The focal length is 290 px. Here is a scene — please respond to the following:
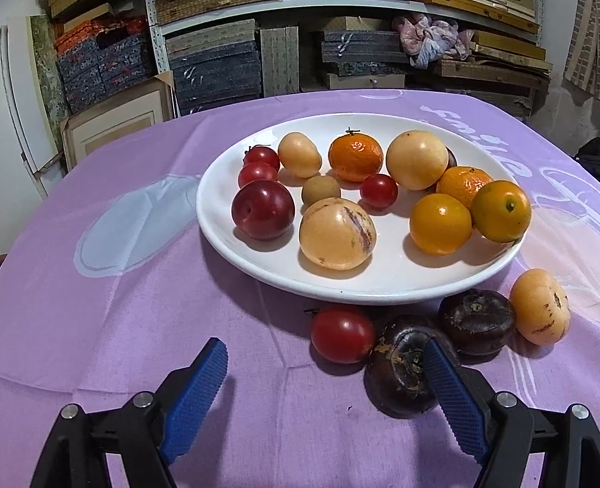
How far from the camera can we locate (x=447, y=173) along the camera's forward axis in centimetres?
18.1

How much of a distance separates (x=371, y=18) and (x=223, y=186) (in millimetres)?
1332

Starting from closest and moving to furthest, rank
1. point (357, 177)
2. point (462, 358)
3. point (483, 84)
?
point (462, 358)
point (357, 177)
point (483, 84)

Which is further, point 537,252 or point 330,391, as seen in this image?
point 537,252

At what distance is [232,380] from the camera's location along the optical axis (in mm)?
137

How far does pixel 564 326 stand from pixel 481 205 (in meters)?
0.087

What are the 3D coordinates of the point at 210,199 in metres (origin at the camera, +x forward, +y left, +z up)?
(0.207, 0.067, 0.034)

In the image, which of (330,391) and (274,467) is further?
(330,391)

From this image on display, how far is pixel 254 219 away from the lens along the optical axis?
7.02 inches

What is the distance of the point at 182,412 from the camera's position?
0.231ft

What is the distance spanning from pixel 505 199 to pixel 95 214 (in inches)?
16.05

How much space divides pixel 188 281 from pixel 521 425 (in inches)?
7.93

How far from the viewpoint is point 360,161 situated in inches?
8.82

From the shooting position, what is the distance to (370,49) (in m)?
1.042

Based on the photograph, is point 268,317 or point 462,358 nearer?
point 462,358

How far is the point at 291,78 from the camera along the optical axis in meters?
1.157

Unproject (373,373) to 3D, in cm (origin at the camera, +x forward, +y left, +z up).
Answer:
(11.7, -3.3, -5.8)

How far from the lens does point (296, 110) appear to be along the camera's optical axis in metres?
0.463

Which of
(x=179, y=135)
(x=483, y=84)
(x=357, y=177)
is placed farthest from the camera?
(x=483, y=84)

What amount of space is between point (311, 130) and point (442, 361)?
0.907ft

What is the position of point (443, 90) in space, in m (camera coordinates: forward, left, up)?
(1.092, -0.649, 0.737)

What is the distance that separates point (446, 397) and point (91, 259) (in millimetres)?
303

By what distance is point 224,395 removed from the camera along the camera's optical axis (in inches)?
5.14
